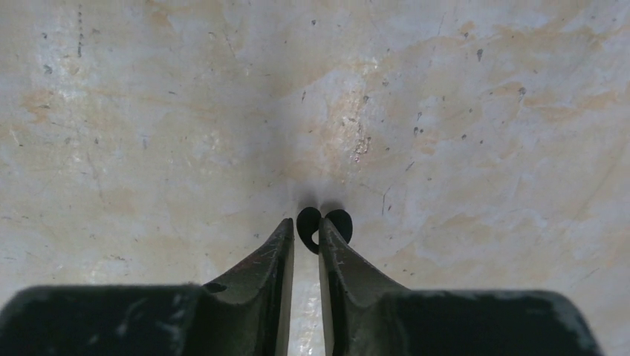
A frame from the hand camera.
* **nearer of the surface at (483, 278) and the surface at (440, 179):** the surface at (440, 179)
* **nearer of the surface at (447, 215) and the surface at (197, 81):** the surface at (197, 81)
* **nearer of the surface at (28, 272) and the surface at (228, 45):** the surface at (228, 45)
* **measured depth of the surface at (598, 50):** 14.5 centimetres
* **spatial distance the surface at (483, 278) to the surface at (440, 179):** 7.7 centimetres
